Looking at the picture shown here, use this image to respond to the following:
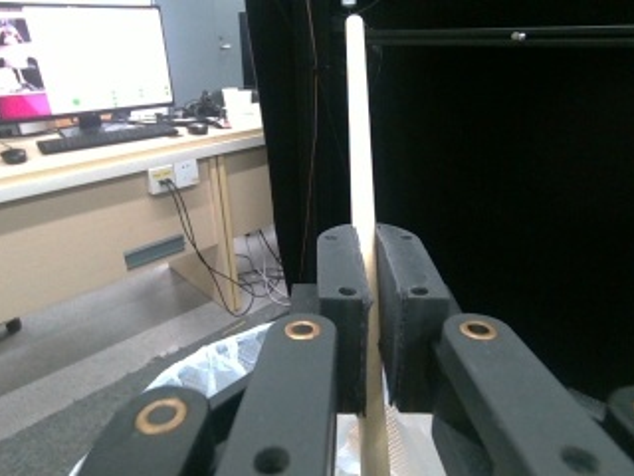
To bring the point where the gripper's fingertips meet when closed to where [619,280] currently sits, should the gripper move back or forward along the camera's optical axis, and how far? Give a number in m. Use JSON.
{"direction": "forward", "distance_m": 0.818}

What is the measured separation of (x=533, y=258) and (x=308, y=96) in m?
0.792

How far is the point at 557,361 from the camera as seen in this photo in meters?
1.096

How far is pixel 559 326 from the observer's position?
1.068 m

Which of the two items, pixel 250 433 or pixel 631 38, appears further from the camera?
pixel 631 38

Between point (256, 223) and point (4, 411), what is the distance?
3.393ft

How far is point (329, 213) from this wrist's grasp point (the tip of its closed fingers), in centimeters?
137.4

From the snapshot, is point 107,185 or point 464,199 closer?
point 464,199

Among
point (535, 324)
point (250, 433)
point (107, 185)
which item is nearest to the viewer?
point (250, 433)

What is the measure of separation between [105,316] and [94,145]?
772 millimetres

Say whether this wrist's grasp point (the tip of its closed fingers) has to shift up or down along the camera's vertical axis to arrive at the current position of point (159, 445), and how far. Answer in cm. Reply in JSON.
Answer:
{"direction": "down", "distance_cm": 1.7}

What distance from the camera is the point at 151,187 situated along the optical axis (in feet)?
4.589

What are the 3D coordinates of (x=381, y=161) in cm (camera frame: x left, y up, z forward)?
(-21.1, 24.9, 140.4)

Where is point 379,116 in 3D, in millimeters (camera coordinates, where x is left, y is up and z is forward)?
(-196, 382, 1347)

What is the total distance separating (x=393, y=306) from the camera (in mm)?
83

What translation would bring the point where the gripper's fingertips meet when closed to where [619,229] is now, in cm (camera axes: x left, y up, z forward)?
(-63.4, 2.7, 79.1)

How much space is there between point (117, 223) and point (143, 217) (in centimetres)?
8.3

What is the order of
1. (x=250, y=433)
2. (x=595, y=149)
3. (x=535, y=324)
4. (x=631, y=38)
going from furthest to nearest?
1. (x=535, y=324)
2. (x=595, y=149)
3. (x=631, y=38)
4. (x=250, y=433)

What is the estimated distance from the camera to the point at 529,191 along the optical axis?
3.393 ft

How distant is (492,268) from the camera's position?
1181 mm

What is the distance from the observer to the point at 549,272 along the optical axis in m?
1.052

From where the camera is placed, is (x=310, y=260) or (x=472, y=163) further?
(x=310, y=260)

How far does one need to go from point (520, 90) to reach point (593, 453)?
1.089m

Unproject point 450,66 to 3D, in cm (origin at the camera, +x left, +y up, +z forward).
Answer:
(-34.4, 44.1, 109.8)

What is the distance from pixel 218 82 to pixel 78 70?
352.0 cm

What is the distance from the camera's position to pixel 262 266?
2120 millimetres

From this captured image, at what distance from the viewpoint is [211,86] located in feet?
15.577
